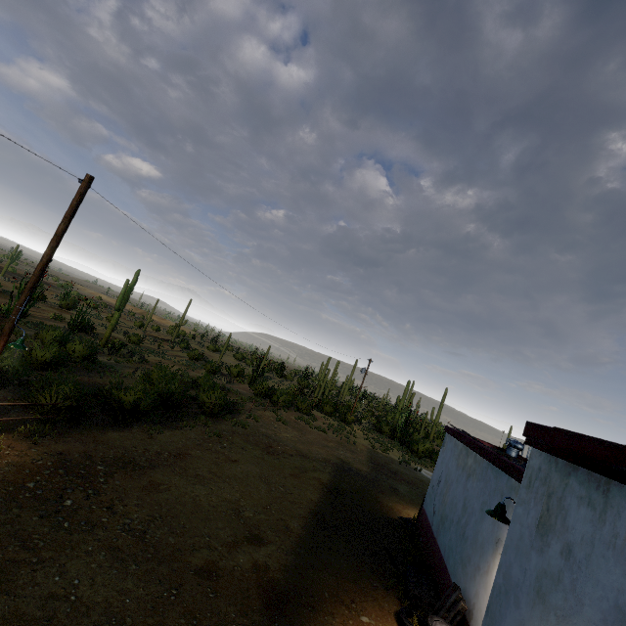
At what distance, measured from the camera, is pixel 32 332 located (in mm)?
25188

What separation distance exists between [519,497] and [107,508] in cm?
830

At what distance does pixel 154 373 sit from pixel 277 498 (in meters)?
12.4

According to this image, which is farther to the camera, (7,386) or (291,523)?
(7,386)

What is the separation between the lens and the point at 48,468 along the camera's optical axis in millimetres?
7863

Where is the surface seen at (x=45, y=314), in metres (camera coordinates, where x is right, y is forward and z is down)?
(-32.05, 37.50, 0.18)

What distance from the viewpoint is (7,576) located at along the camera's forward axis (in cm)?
486

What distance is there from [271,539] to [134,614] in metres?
3.93

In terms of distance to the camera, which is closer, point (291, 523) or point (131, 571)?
point (131, 571)

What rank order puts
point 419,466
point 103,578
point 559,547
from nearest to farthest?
point 559,547, point 103,578, point 419,466

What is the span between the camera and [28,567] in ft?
16.8

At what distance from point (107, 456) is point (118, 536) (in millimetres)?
3907

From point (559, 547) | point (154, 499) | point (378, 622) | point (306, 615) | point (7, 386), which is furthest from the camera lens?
point (7, 386)

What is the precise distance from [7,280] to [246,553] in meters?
85.8

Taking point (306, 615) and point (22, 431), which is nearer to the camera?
point (306, 615)

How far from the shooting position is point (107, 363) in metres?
23.3

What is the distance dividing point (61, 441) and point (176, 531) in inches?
201

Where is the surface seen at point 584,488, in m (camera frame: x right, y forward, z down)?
(2.25, 2.59, 1.45)

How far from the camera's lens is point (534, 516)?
10.2 feet

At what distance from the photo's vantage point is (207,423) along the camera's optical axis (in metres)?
16.1

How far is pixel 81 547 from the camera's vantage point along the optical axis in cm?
583

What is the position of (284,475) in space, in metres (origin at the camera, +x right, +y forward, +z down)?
(-1.18, 12.81, 6.67)

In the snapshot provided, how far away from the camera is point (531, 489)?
3297 mm
